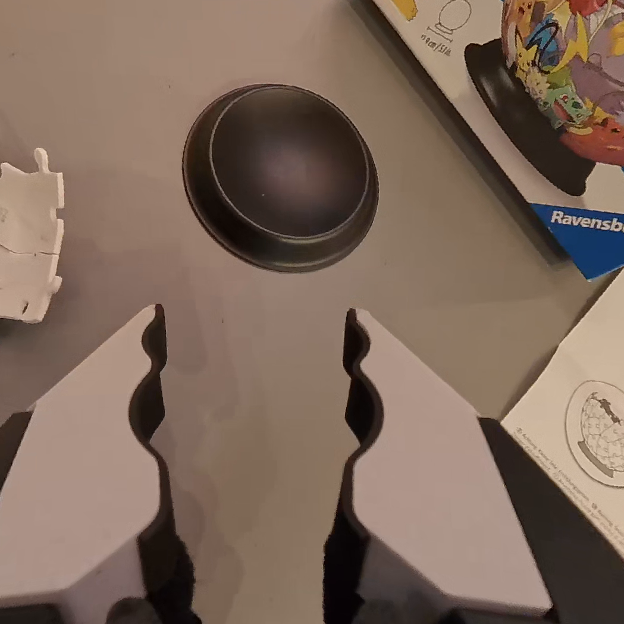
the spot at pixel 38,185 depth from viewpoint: 6in
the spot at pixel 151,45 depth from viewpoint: 9in
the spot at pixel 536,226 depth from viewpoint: 11in
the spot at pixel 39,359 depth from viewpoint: 7in
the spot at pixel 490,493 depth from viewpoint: 3in
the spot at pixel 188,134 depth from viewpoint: 8in
